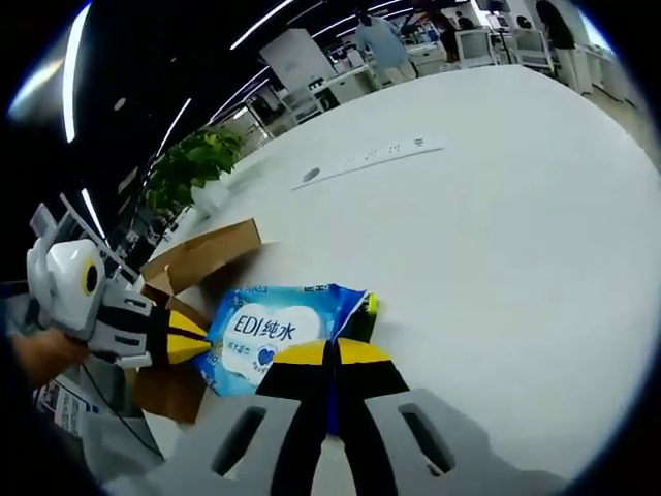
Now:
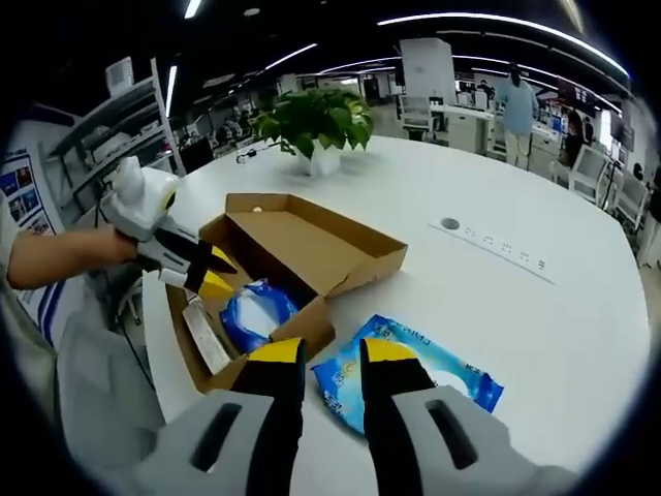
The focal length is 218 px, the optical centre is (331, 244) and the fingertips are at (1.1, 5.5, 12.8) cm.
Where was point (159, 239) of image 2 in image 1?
[104, 319]
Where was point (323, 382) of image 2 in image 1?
[201, 367]
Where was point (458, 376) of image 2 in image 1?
[301, 304]
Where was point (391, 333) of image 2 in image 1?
[243, 300]
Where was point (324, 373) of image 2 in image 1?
[202, 359]
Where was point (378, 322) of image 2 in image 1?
[231, 298]
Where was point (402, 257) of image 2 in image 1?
[254, 233]
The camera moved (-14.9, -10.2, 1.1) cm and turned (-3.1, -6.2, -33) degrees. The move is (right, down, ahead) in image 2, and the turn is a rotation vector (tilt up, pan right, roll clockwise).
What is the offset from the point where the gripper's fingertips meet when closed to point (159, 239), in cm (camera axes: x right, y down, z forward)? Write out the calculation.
In image 1: (104, 319)
Lens distortion: too large to triangulate
Estimated depth ≈ 20.2 cm
Right of the camera ≈ -20.6 cm
Down from the camera ≈ -0.6 cm
Offset = (right, down, depth) - fingertips = (-20.6, -0.6, 20.2) - (1.1, 5.5, 12.8) = (-21.7, -6.1, 7.4) cm
Is that point where the fingertips would close? no
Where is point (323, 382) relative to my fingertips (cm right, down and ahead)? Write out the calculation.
In image 1: (201, 367)
Lens distortion: too large to triangulate
Estimated depth ≈ 17.6 cm
Right of the camera ≈ -0.7 cm
Down from the camera ≈ 13.1 cm
Offset = (right, down, depth) - fingertips = (-0.7, 13.1, 17.6) - (1.1, 5.5, 12.8) = (-1.8, 7.6, 4.8) cm
Is that point where the fingertips would close? no
